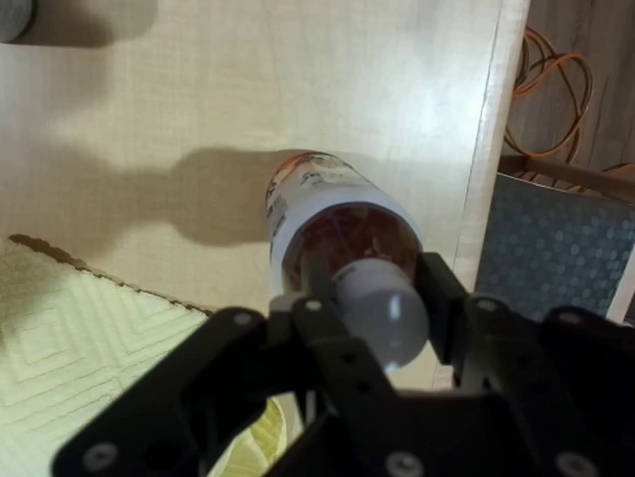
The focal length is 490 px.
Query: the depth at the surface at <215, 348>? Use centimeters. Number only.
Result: 10.6
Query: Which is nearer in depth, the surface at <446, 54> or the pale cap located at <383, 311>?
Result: pale cap located at <383, 311>
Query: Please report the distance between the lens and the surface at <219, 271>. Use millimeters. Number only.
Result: 359
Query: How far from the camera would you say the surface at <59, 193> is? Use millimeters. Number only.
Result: 328
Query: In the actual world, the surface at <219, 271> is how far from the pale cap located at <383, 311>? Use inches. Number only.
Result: 8.9
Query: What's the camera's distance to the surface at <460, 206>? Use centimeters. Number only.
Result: 36.9
